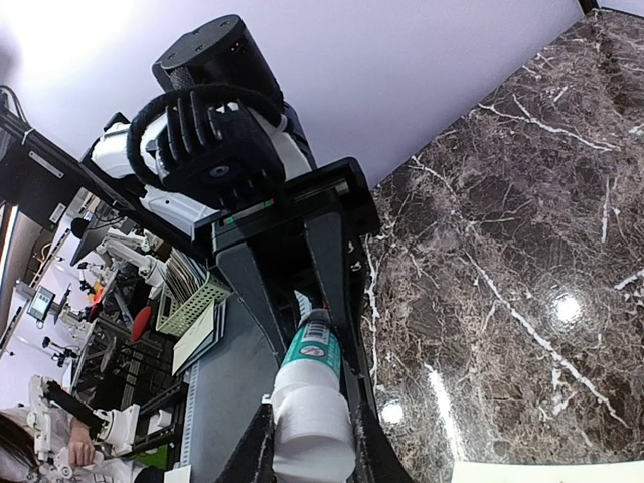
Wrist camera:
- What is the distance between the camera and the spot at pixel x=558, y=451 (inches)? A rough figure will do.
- Maybe 8 inches.
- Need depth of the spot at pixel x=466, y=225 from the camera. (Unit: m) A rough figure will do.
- Roughly 0.43 metres.
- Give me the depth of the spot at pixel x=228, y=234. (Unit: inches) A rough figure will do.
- Roughly 7 inches.
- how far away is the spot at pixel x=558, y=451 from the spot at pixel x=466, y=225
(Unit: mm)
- Around 301 millimetres.
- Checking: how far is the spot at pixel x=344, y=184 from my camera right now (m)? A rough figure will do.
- Its depth is about 0.18 metres.
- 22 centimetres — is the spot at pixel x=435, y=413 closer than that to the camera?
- No.
